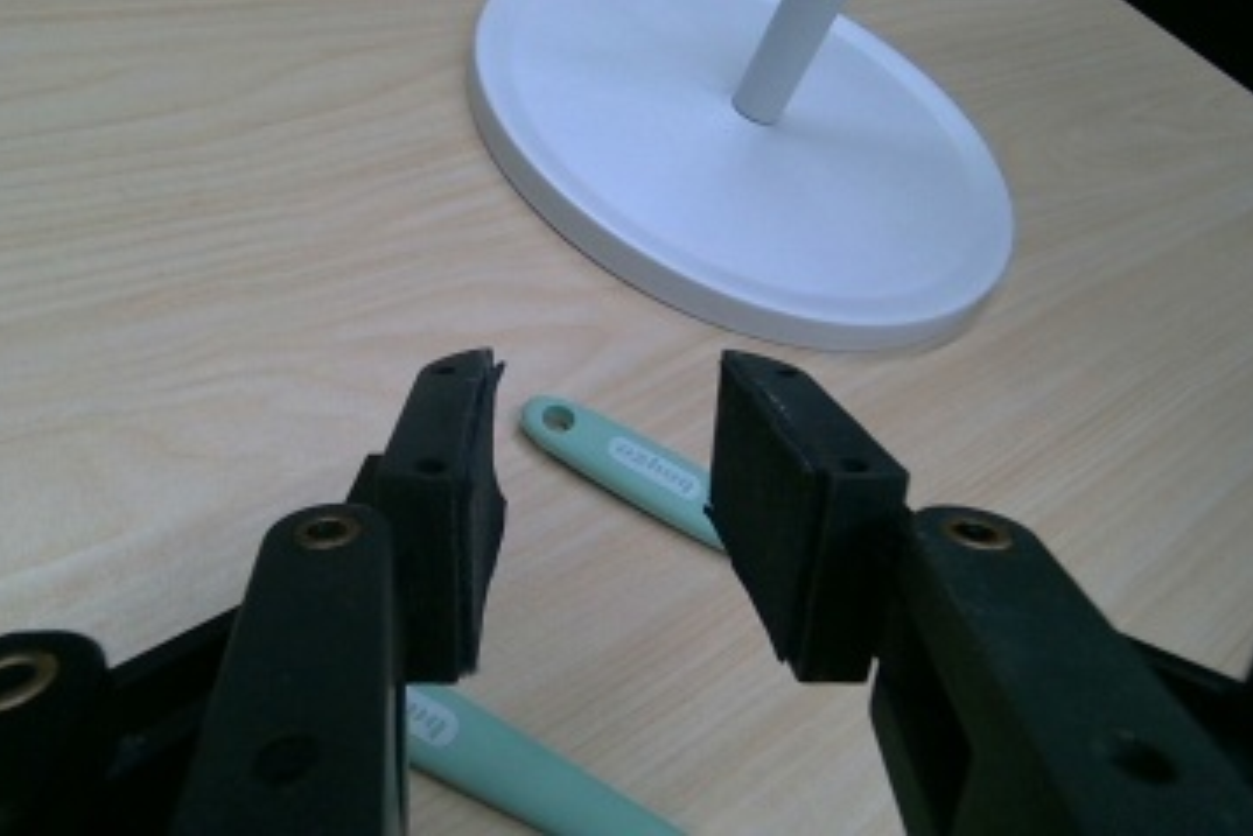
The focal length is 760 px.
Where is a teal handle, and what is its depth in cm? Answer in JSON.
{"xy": [603, 449], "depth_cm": 18.1}
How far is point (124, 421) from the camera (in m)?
0.16
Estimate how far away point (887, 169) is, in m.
0.28
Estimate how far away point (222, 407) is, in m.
0.17
